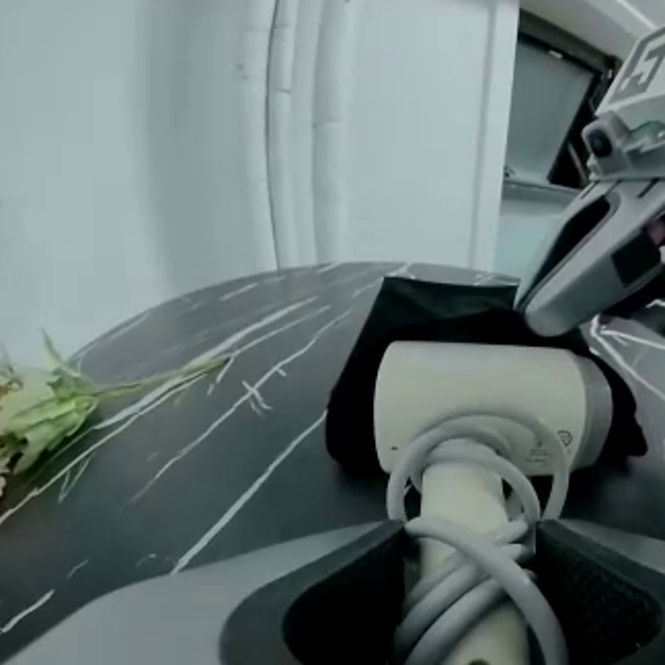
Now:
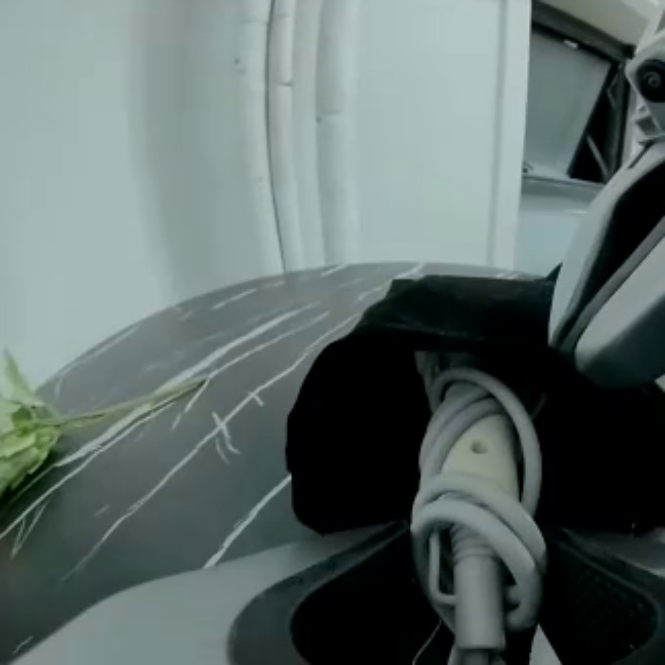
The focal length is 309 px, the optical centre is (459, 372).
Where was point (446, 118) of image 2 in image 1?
[433, 126]
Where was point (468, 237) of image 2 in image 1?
[451, 238]
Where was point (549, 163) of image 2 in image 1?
[530, 168]
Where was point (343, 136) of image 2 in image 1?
[338, 142]
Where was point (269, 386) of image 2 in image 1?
[290, 362]
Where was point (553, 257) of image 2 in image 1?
[523, 262]
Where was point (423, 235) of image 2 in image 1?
[409, 235]
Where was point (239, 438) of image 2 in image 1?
[269, 399]
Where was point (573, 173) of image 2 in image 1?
[553, 178]
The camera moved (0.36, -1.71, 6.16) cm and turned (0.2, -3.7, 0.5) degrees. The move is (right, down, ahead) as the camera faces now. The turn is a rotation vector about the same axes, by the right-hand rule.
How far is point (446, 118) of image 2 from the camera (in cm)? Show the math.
Same point in image 1: (433, 126)
Lens distortion: too large to triangulate
Depth: about 75.0 cm
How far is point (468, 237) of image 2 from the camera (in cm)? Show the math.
Same point in image 1: (451, 238)
Lens distortion: too large to triangulate
Depth: about 99.7 cm
